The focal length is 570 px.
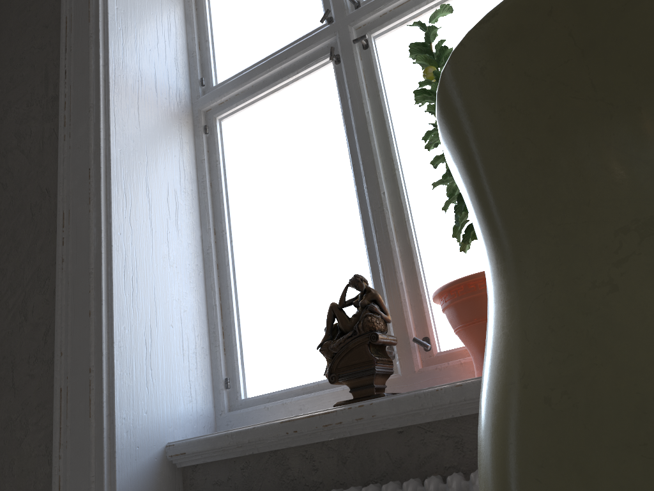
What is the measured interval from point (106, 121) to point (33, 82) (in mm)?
535

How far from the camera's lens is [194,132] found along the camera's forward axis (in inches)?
83.2

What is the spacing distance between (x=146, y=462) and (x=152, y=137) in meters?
1.03

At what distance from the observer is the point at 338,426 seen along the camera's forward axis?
1.32 meters

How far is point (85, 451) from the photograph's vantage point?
1454mm

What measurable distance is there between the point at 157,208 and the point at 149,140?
0.79 ft

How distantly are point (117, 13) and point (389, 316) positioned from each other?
56.1 inches

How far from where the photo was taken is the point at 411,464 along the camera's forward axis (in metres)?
1.26

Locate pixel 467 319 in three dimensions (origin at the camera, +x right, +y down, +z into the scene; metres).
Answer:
(0.25, 0.16, 1.22)

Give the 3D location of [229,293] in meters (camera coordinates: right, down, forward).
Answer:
(-0.41, 0.16, 1.89)

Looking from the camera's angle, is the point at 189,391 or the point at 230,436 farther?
the point at 189,391

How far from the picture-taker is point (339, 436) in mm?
1343

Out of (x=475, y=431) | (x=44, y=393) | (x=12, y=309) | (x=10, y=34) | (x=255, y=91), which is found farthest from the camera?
(x=10, y=34)

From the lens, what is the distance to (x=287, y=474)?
55.9 inches

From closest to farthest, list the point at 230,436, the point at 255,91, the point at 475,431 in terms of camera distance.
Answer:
the point at 475,431
the point at 230,436
the point at 255,91

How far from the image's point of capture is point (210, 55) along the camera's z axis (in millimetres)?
2217

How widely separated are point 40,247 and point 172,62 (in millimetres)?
824

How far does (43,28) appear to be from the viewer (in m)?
2.12

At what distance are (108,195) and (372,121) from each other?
0.82m

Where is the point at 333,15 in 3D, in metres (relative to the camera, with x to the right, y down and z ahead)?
(-0.06, -0.77, 1.89)

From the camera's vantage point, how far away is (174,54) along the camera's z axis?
2.16 meters

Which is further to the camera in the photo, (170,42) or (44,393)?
(170,42)

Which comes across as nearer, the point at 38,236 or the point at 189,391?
the point at 189,391
